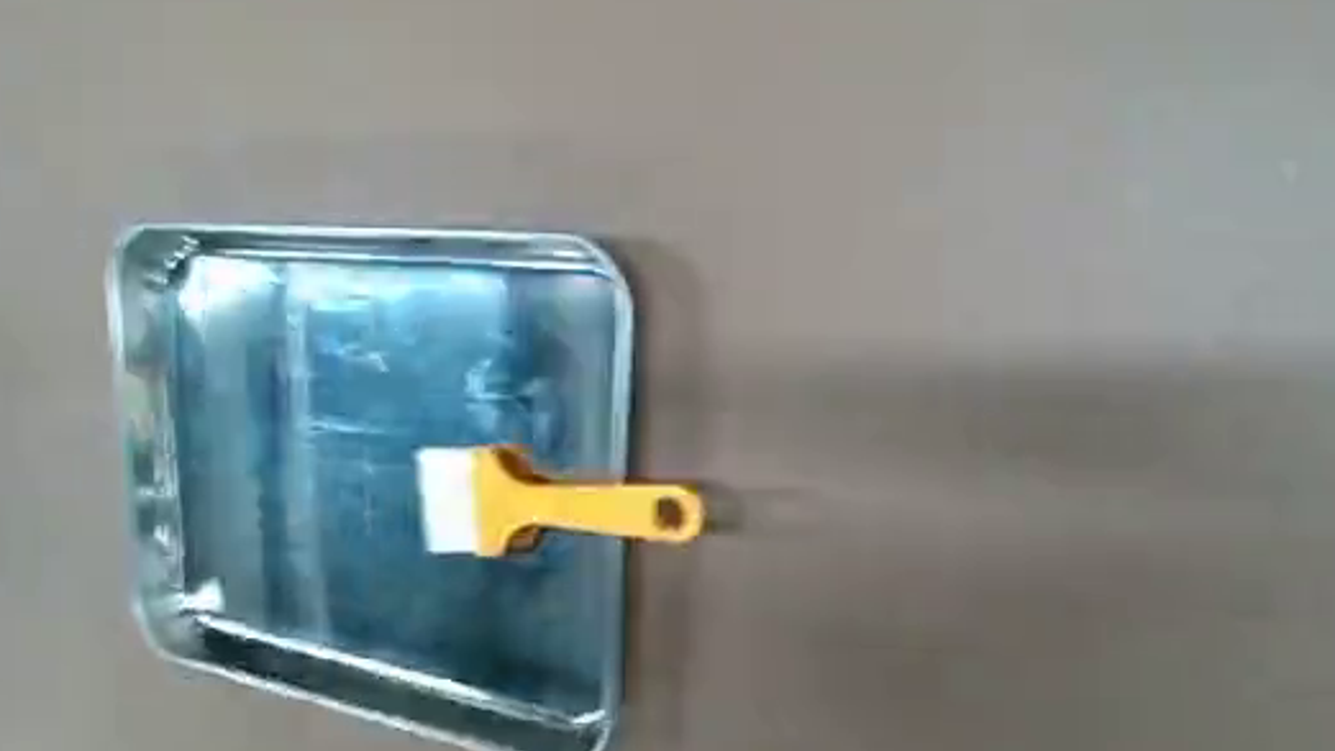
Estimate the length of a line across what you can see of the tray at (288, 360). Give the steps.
Physical size ≈ 20.6 cm
Opposite edges: (358, 713), (372, 229)
Size in the image = √((372 − 358)² + (713 − 229)²) = 484 px
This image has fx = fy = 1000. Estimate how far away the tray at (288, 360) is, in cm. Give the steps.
Depth = focal length × physical size / size in the image = 1000 × 20.6 / 484 = 42.6 cm
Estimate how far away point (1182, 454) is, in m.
0.294
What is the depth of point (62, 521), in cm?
53.0
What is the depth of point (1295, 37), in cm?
26.5
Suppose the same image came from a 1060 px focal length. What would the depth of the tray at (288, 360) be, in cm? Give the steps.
Depth = focal length × physical size / size in the image = 1060 × 20.6 / 484 = 45.1 cm
